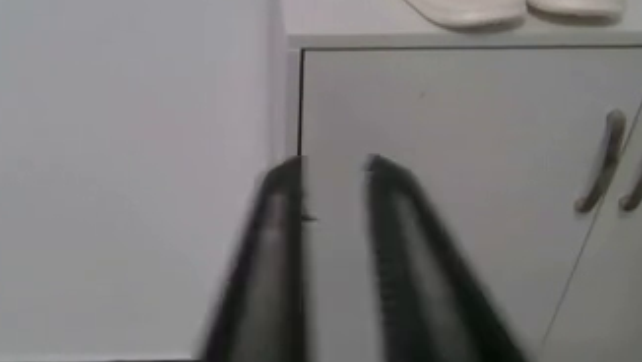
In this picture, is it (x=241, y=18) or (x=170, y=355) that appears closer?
(x=241, y=18)

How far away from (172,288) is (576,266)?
0.467 meters

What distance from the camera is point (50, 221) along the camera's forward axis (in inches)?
26.90

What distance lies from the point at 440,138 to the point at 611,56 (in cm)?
10.7

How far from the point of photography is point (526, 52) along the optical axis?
14.62 inches

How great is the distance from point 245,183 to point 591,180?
0.360m

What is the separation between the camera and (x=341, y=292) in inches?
18.28

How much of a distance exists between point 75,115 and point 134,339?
329 mm

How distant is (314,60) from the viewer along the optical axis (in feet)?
1.149

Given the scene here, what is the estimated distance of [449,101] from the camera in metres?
0.381

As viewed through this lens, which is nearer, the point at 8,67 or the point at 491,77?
the point at 491,77

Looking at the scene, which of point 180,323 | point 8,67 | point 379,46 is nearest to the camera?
point 379,46

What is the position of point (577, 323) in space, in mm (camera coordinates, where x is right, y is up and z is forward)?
(208, -117, 529)

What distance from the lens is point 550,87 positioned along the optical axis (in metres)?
0.388

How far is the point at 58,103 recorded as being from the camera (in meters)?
0.607

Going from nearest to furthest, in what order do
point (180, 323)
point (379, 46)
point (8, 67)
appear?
1. point (379, 46)
2. point (8, 67)
3. point (180, 323)

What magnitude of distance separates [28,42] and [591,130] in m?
0.473

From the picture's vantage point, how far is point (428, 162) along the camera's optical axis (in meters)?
0.405

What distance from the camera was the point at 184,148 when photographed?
651 millimetres

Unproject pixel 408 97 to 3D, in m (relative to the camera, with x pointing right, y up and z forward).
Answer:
(0.049, 0.048, 0.375)

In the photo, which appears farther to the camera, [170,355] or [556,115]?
[170,355]

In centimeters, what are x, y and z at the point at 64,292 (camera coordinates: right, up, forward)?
(-30.8, -13.3, 74.4)

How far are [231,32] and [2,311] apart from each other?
455 mm
